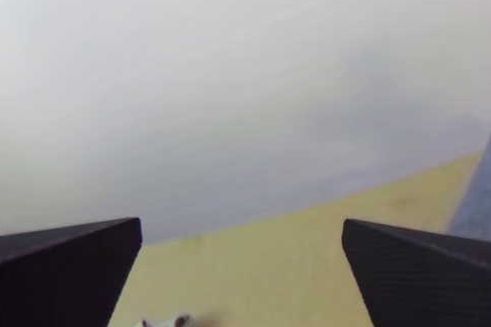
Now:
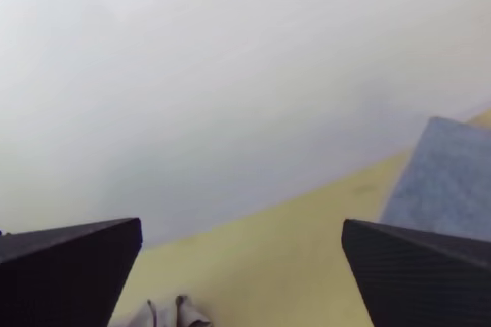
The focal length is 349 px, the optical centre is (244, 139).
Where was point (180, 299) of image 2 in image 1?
[180, 321]
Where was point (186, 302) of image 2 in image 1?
[187, 325]
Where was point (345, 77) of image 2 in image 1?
[389, 65]
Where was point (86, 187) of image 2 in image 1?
[77, 170]
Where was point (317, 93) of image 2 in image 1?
[354, 81]
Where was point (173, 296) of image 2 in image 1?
[173, 316]
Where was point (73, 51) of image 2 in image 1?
[64, 15]
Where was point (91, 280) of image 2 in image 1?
on the gripper
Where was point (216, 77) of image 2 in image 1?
[234, 53]
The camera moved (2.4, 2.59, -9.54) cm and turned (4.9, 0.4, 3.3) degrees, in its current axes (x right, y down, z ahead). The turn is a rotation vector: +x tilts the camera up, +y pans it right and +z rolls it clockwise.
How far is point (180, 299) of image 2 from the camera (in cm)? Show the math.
Match in image 1: (180, 321)
Lens distortion: too large to triangulate
Depth by eye ≈ 44.5 cm
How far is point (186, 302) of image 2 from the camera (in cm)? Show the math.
Match in image 1: (187, 325)
Lens distortion: too large to triangulate
Depth by eye ≈ 44.5 cm
